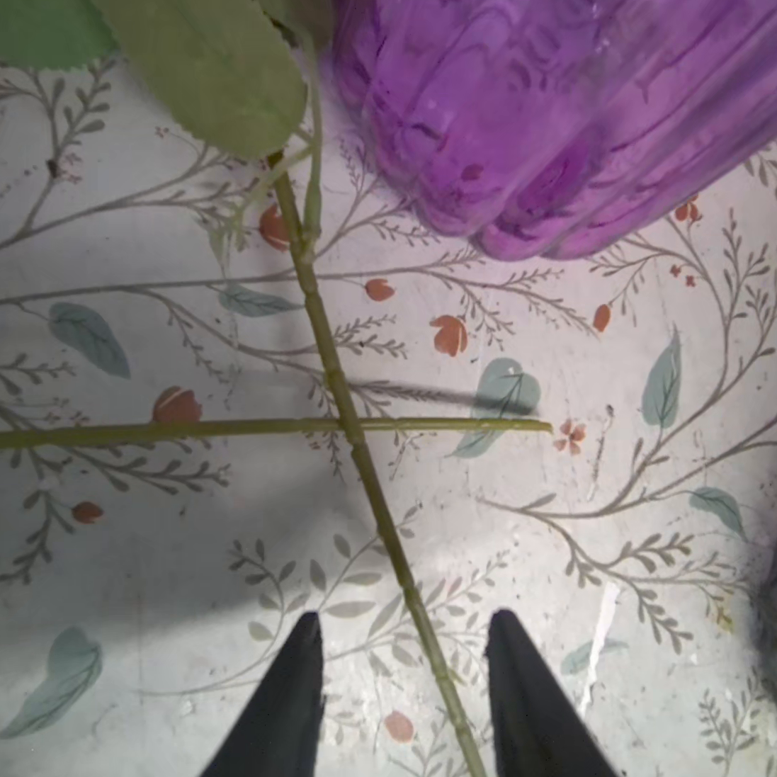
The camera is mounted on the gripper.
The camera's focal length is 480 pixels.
- measured depth of the green flower stem located at [302, 246] (centimetres): 13.3
- lateral and vertical TCP move to the green flower stem located at [302, 246] (centimetres; positive means left and down): 2.7, -5.6
